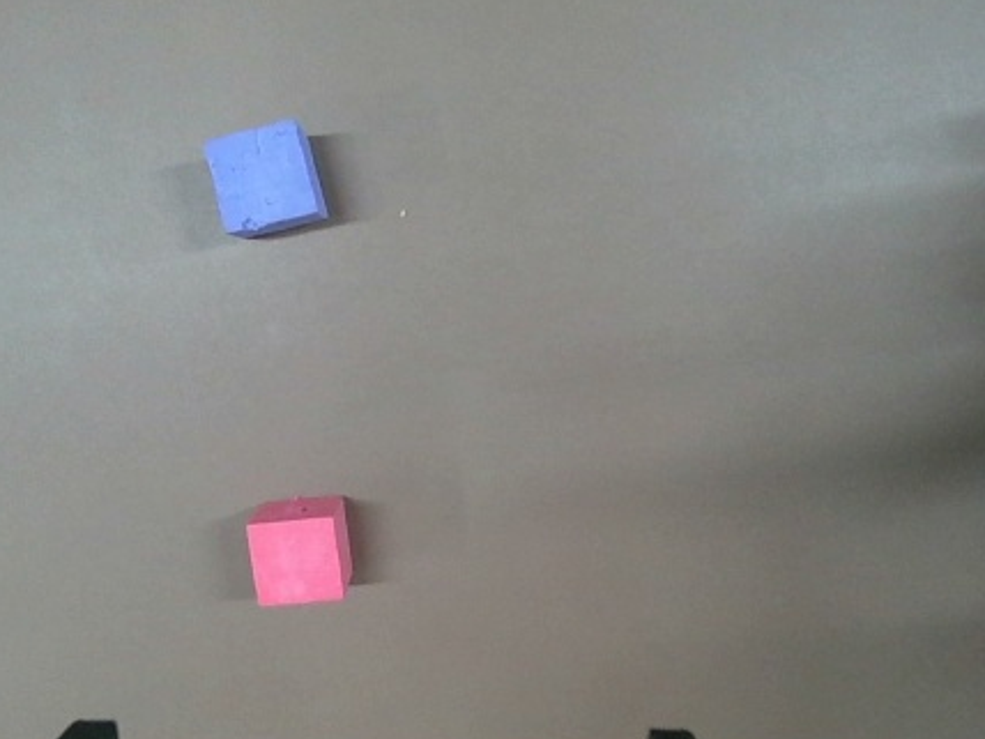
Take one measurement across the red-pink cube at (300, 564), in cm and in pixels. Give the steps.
Real span ≈ 7.5 cm
Endpoints: (294, 498), (304, 603)
Span in the image = sqrt((304 - 294)^2 + (603 - 498)^2) = 105 px
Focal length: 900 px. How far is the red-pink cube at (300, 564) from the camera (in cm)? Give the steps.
Distance = focal length * real span / span in the image = 900 * 7.5 / 105 = 64.3 cm
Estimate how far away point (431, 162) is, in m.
0.62
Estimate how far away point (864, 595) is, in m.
0.67
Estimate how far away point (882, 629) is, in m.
0.68
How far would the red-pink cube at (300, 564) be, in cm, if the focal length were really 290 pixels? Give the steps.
Distance = focal length * real span / span in the image = 290 * 7.5 / 105 = 20.7 cm
